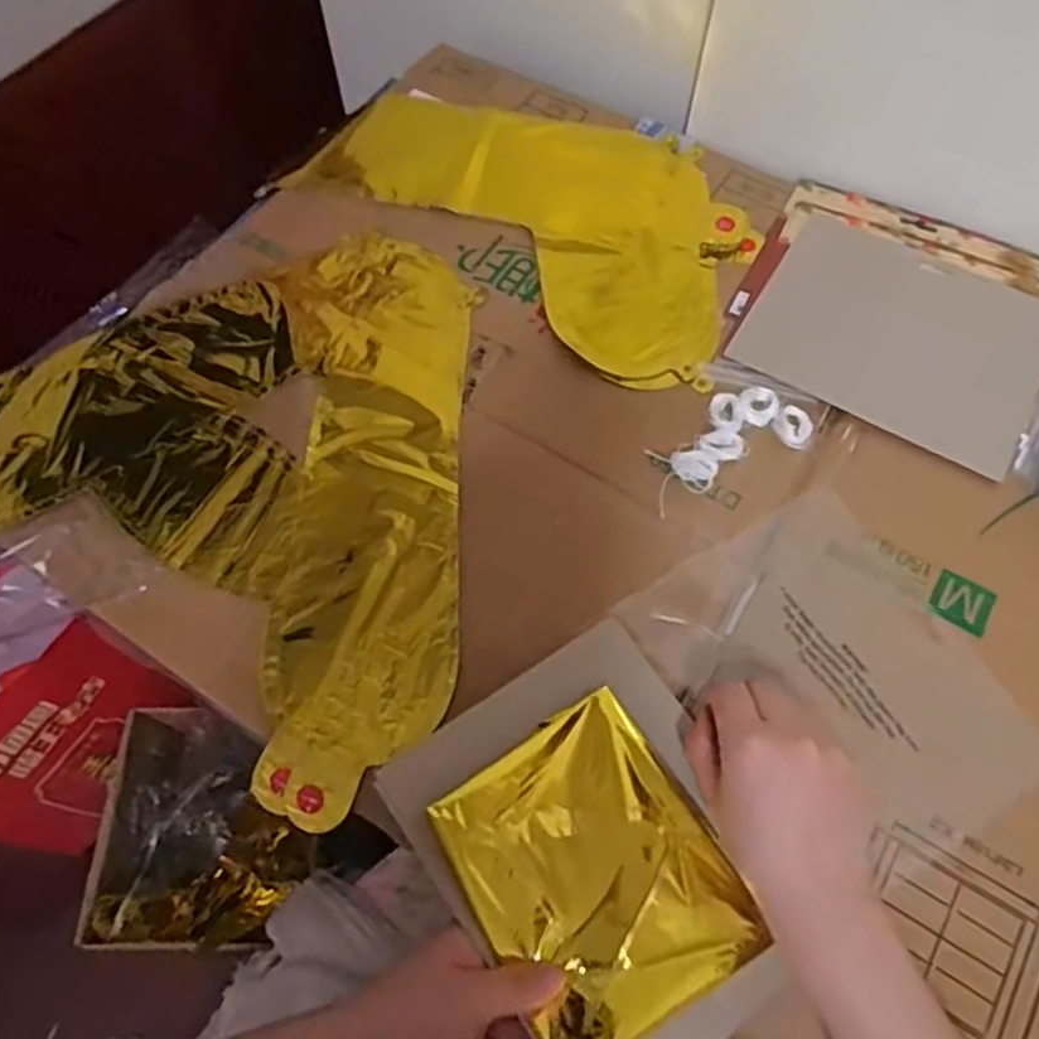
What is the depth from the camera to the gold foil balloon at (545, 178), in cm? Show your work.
Opposite edges: (312, 155), (706, 389)
Physical size parallel to the image plane ≈ 36.1 cm
Size in pixels = √((706 − 312)² + (389 − 155)²) = 458 px
Focal length ≈ 780 px
Distance = focal length × physical size / size in pixels = 780 × 36.1 / 458 = 61.5 cm
